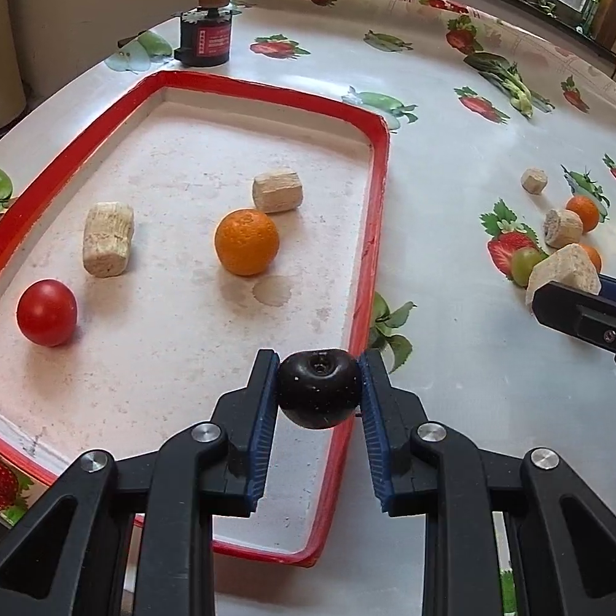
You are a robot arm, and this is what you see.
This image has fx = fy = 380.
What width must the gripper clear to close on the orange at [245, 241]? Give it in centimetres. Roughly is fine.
approximately 3 centimetres
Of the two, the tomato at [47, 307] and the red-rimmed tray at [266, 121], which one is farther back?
the red-rimmed tray
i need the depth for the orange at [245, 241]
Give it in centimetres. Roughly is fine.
approximately 19 centimetres
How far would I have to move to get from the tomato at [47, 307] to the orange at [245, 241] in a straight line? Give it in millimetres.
approximately 103 millimetres
